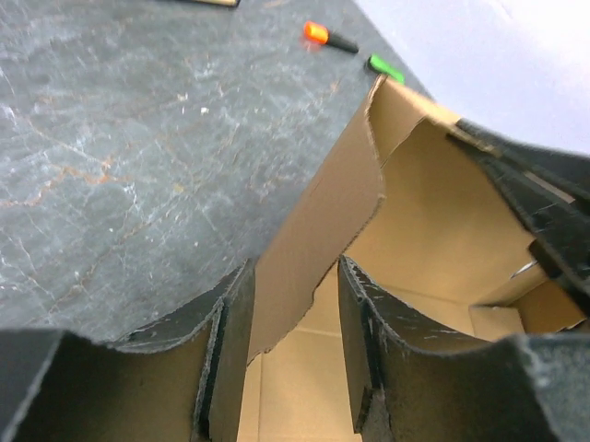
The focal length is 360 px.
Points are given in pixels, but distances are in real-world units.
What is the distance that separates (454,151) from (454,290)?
7.28 inches

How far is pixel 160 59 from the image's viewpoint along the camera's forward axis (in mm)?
375

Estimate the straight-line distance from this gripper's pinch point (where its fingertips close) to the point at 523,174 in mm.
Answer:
121

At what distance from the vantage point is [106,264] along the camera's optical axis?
24.9cm

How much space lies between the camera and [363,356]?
88 mm

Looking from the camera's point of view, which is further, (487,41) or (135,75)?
(487,41)

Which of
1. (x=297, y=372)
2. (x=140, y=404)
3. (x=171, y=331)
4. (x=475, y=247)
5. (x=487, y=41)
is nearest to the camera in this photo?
(x=140, y=404)

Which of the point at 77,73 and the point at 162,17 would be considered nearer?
the point at 77,73

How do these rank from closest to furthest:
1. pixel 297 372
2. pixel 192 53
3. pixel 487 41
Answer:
pixel 297 372 → pixel 192 53 → pixel 487 41

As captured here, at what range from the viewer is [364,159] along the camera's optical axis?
0.154 m

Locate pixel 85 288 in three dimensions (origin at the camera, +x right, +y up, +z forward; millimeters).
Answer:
(-141, -44, 235)

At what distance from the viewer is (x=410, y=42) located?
0.728m

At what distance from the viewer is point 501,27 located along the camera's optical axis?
24.37 inches

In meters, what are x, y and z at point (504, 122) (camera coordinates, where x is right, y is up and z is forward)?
(0.375, 0.184, 0.658)

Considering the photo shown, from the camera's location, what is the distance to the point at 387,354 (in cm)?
6.8

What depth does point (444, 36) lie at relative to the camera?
683mm

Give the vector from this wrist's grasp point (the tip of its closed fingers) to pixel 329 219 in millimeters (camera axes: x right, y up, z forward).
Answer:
(15, 20, 21)

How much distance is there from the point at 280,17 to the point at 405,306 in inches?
22.48

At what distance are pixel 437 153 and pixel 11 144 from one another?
0.974 ft

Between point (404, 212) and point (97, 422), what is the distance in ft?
0.845

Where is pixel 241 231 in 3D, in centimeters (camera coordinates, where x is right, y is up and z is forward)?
(-5.2, -0.8, 32.0)

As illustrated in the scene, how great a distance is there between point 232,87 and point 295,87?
0.099 m

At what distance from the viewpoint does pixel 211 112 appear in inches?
14.71

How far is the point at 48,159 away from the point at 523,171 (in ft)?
1.015

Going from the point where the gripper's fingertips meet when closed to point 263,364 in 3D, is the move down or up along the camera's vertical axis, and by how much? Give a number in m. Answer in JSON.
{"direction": "down", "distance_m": 0.087}

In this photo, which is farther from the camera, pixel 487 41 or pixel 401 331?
pixel 487 41

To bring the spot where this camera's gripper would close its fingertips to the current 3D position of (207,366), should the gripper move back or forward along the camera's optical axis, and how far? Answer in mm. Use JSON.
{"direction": "back", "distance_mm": 77}
